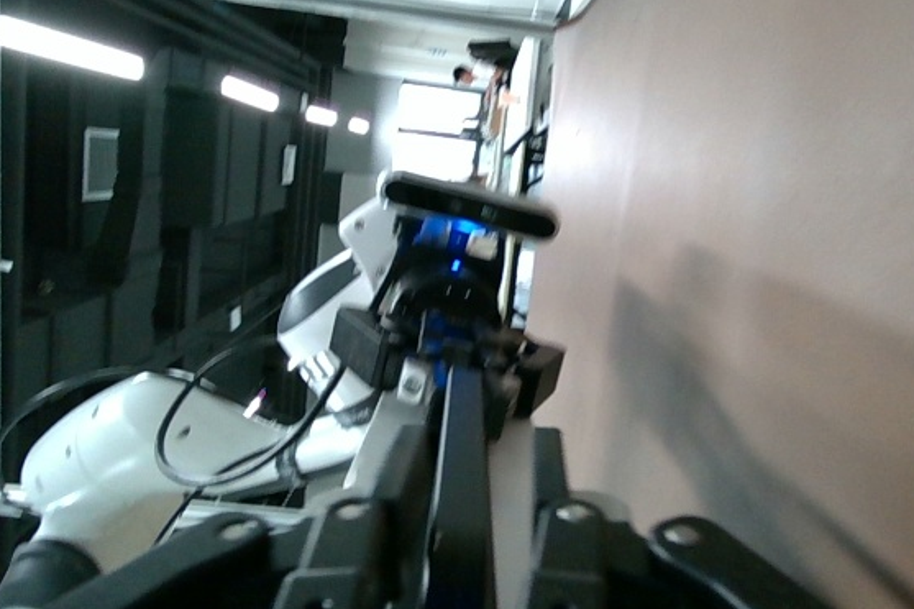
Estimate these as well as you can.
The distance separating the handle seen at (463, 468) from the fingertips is two centimetres.
